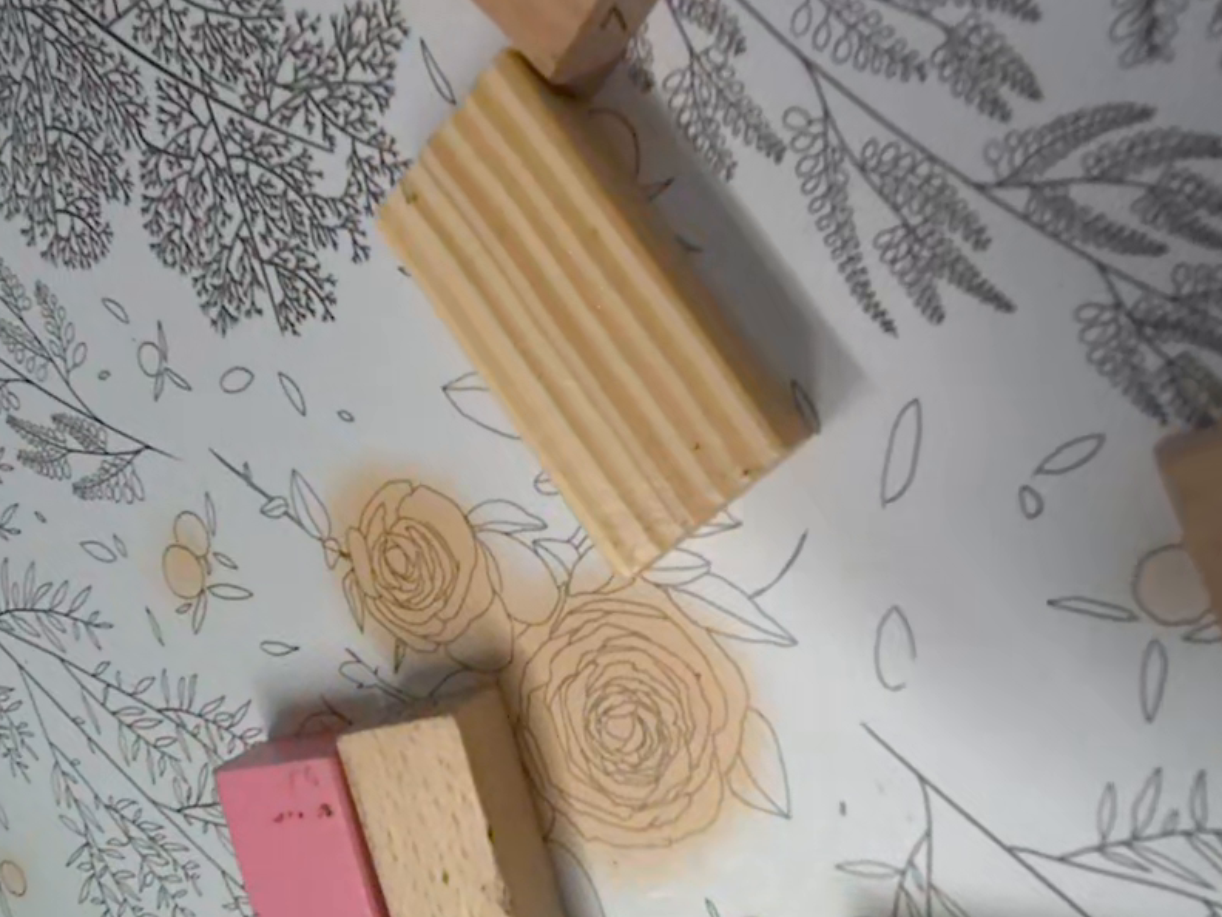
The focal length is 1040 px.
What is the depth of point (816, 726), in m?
0.149
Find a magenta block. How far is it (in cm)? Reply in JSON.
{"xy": [292, 825], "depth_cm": 18.0}
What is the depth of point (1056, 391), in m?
0.127
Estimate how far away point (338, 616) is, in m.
0.184
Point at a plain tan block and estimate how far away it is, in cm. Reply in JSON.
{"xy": [437, 780], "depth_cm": 16.4}
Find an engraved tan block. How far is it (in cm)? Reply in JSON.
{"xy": [539, 252], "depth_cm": 13.7}
